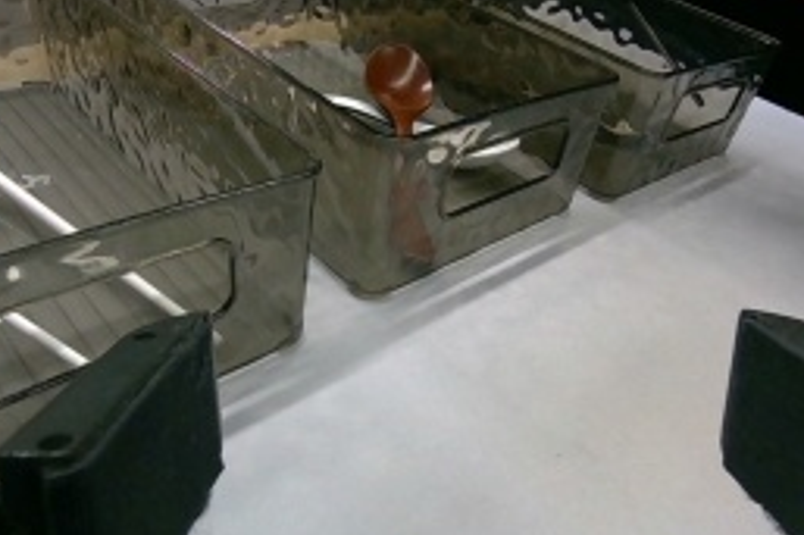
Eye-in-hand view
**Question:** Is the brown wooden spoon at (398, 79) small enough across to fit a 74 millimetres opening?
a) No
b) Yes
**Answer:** b)

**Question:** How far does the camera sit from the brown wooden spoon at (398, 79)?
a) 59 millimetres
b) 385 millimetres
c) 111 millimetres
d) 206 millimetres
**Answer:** b)

